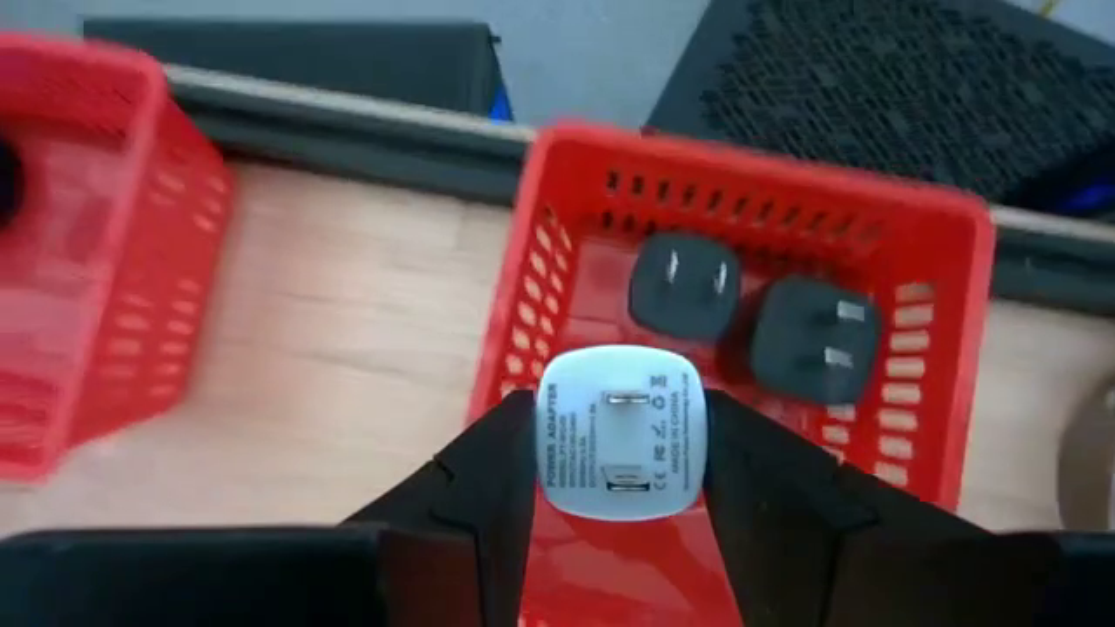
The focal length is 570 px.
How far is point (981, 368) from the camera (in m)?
0.18
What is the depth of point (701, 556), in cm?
17.4
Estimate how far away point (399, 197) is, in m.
0.20
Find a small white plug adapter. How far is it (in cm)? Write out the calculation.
Position in the image: (619, 434)
Endpoints: (621, 345), (621, 521)
Size in pixels = 521 - 345 = 176 px
Physical size ≈ 2.9 cm
Distance from the camera = focal length * physical size / size in pixels = 570 * 2.9 / 176 = 9.4 cm
